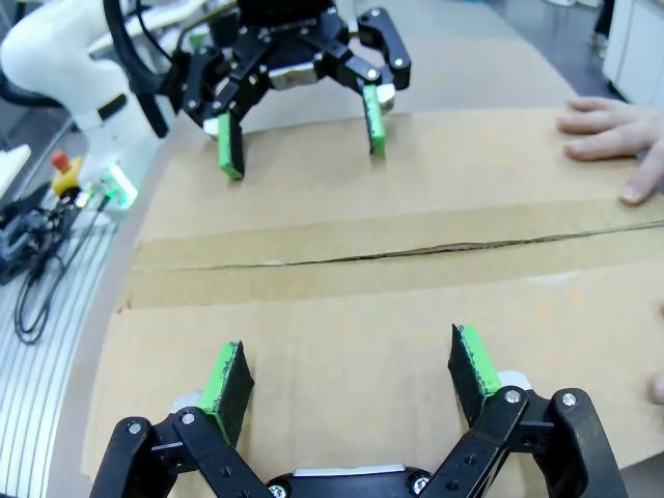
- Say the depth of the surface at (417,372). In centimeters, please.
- Roughly 14.3 cm
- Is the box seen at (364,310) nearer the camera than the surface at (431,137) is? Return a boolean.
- True
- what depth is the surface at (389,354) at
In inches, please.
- Roughly 5.9 in
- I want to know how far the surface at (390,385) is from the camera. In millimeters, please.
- Roughly 142 mm
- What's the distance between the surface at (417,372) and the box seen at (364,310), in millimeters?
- Roughly 38 mm
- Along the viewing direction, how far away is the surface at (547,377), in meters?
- Roughly 0.133 m
